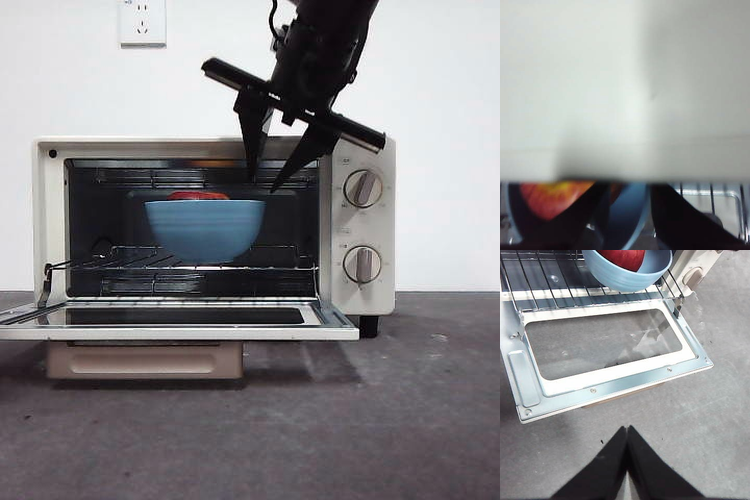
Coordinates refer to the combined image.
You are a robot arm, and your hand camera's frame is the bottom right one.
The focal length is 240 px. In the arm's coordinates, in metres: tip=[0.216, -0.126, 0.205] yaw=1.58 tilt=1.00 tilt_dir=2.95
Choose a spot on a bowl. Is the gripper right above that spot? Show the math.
Bowl: pixel (628, 276)
Where the gripper would land: (578, 493)
Gap right in the image ≈ 0.017 m
Gap up in the image ≈ 0.221 m
Image right, in the arm's axes = (cos(yaw), sin(yaw)) = (cos(1.58), sin(1.58)) = (-0.009, 1.000)
Image up, in the arm's axes = (-sin(yaw), cos(yaw)) = (-1.000, -0.009)
Move = gap right * image right + gap up * image up = 0.017 * (-0.009, 1.000) + 0.221 * (-1.000, -0.009) = (-0.221, 0.015) m
New position = tip + move = (0.216, -0.126) + (-0.221, 0.015) = (-0.005, -0.111) m
Length of the move = sqrt((-0.221)^2 + 0.015^2) = 0.222 m
Lined up (within 0.02 m)? 0.222 >= 0.02, so no
